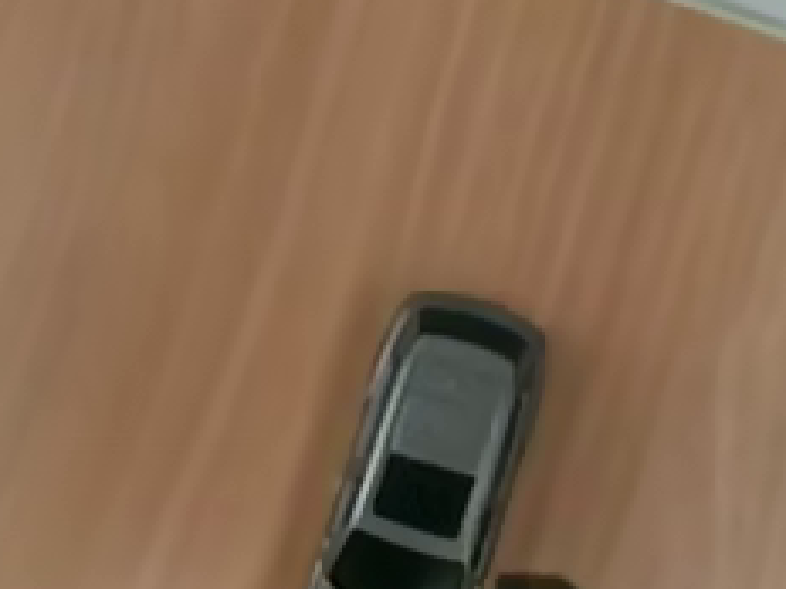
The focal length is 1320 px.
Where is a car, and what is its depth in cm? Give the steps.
Position in the image: (421, 502)
Edge pixels: (339, 484), (498, 530)
Size in pixels = sqrt((498 - 339)^2 + (530 - 484)^2) = 166 px
True size: about 2.5 cm
Distance from the camera = focal length * true size / size in pixels = 1320 * 2.5 / 166 = 19.9 cm
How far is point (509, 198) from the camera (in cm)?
22.4
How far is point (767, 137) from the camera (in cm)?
22.3
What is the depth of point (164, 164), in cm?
22.7
